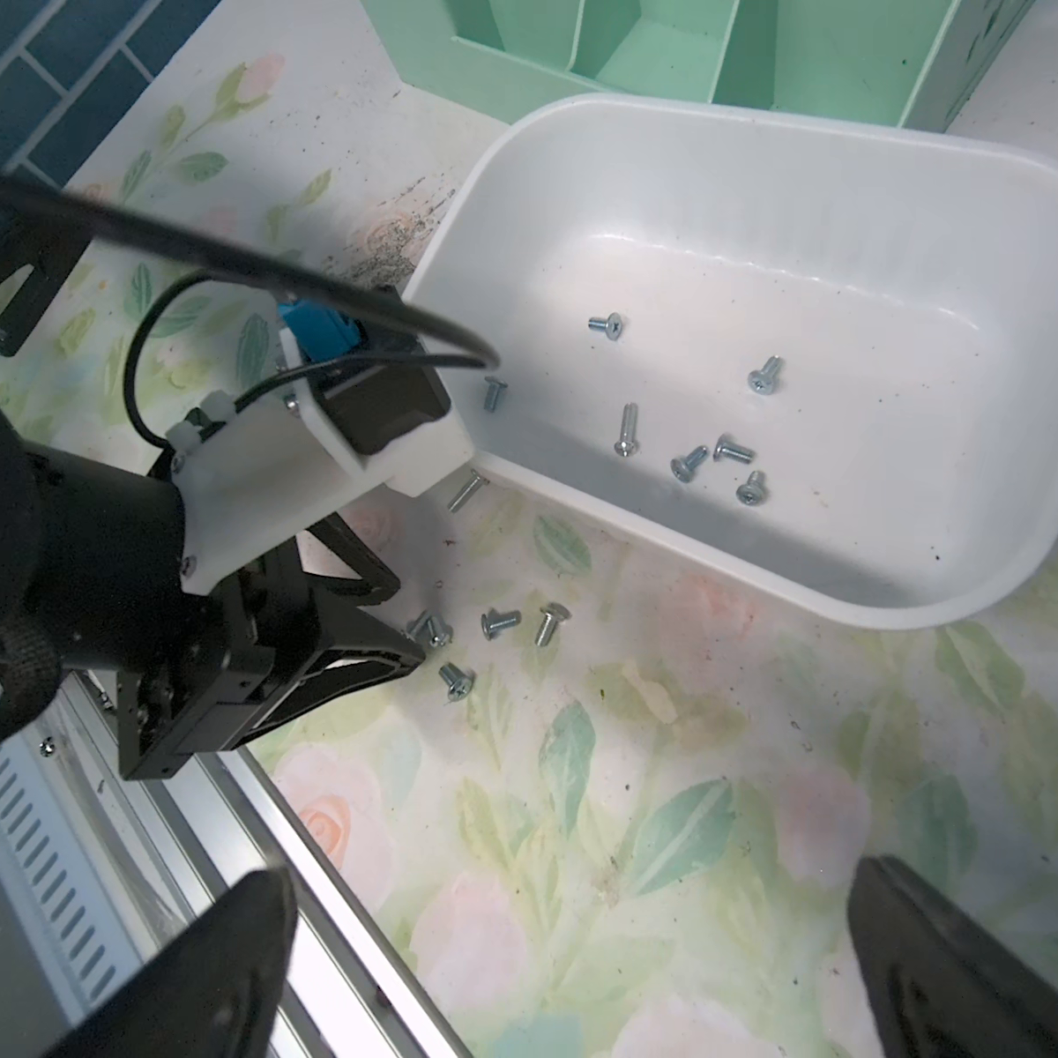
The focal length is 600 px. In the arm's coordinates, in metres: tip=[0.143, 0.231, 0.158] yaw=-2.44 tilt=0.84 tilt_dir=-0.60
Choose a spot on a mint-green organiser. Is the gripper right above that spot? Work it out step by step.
Mint-green organiser: at (868, 60)
Where the gripper would land: (667, 816)
Error right in the image ≈ 0.110 m
Error up in the image ≈ 0.295 m
Image right, in the arm's axes = (cos(yaw), sin(yaw)) = (cos(-2.44), sin(-2.44)) = (-0.764, -0.645)
Image up, in the arm's axes = (-sin(yaw), cos(yaw)) = (0.645, -0.764)
Move = error right × image right + error up × image up = 0.110 × (-0.764, -0.645) + 0.295 × (0.645, -0.764) = (0.106, -0.296) m
Goal = tip + move = (0.143, 0.231) + (0.106, -0.296) = (0.249, -0.065) m
Distance to move = √(0.106² + (-0.296)²) = 0.314 m
Lined up (within 0.02 m)? 0.314 ≥ 0.02, so no
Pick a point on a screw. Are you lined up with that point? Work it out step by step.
Screw: at (627, 446)
Where the gripper would land: (667, 816)
Error right in the image ≈ -0.008 m
Error up in the image ≈ 0.148 m
Image right, in the arm's axes = (cos(yaw), sin(yaw)) = (cos(-2.44), sin(-2.44)) = (-0.764, -0.645)
Image up, in the arm's axes = (-sin(yaw), cos(yaw)) = (0.645, -0.764)
Move = error right × image right + error up × image up = -0.008 × (-0.764, -0.645) + 0.148 × (0.645, -0.764) = (0.102, -0.108) m
Goal = tip + move = (0.143, 0.231) + (0.102, -0.108) = (0.245, 0.123) m
Distance to move = √(0.102² + (-0.108)²) = 0.149 m
Lined up (within 0.02 m)? 0.149 ≥ 0.02, so no
